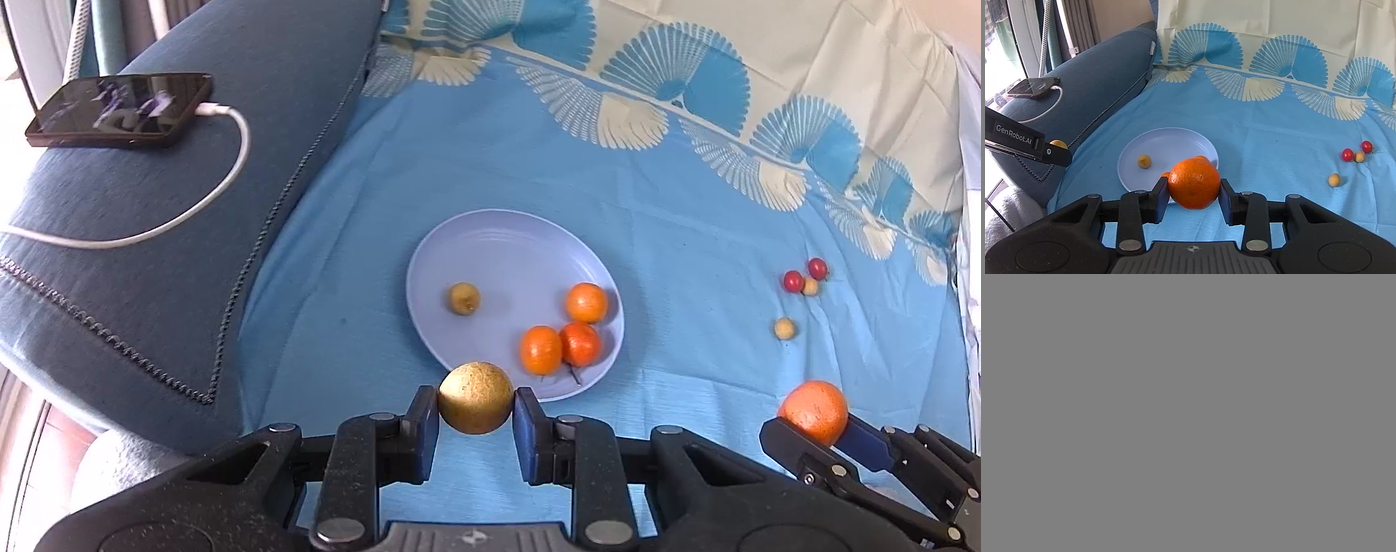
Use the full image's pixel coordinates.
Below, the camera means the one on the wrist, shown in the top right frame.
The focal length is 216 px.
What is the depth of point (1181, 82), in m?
0.66
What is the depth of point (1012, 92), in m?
0.37
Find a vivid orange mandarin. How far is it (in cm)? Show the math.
Position in the image: (1194, 187)
Opposite edges: (1171, 195), (1218, 172)
Size in the image = √((1218 − 1171)² + (195 − 172)²) = 52 px
Physical size ≈ 3.1 cm
Depth = focal length × physical size / size in the image = 216 × 3.1 / 52 = 12.9 cm
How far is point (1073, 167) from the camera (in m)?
0.42
